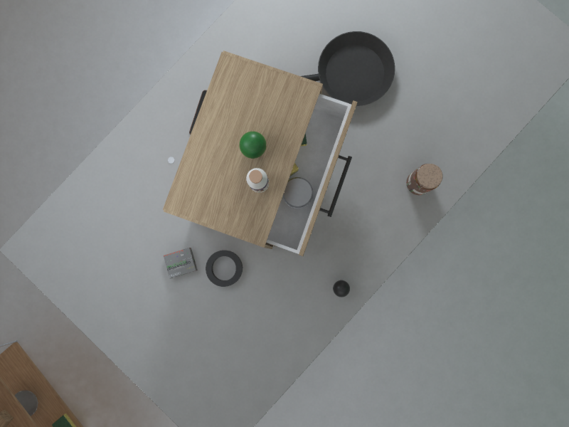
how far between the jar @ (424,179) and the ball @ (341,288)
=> roughly 0.40 m
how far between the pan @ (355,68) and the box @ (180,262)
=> roughly 0.83 m
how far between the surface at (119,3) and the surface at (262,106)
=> roughly 1.62 m
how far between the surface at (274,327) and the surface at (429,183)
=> roughly 0.63 m
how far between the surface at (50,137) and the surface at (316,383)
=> roughly 1.72 m
